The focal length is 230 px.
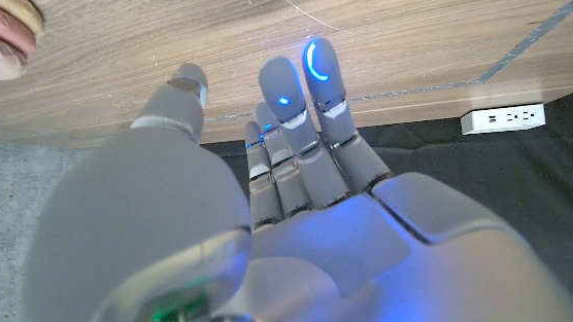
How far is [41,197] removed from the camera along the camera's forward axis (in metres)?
0.81

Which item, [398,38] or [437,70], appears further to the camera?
[437,70]

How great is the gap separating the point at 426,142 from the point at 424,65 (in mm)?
375

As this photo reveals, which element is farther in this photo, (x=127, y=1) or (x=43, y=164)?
(x=43, y=164)

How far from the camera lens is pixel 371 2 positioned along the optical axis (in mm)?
197

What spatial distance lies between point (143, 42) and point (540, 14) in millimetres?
400

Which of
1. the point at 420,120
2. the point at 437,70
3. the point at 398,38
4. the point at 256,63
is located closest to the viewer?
the point at 398,38

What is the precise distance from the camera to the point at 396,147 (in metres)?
0.64

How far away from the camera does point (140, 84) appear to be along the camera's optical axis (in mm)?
351

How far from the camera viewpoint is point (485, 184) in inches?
22.34

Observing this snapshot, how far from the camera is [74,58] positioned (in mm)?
275

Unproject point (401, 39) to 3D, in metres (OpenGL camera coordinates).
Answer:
(0.128, 0.125, -0.251)

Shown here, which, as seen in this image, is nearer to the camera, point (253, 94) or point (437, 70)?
point (437, 70)

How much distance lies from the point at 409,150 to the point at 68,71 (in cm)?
71.0

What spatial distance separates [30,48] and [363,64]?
0.33 meters

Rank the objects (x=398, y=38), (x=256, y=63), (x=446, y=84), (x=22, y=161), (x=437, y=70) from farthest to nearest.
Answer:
1. (x=22, y=161)
2. (x=446, y=84)
3. (x=437, y=70)
4. (x=256, y=63)
5. (x=398, y=38)

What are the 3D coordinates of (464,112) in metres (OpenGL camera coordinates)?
(0.433, 0.108, -0.544)

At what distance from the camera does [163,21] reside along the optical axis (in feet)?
0.71

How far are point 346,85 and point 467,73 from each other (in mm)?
178

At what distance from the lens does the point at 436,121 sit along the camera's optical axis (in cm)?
61.7

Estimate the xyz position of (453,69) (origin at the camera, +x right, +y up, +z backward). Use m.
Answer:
(0.244, 0.123, -0.325)

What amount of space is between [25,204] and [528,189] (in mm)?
1450

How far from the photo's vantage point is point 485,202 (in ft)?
1.85
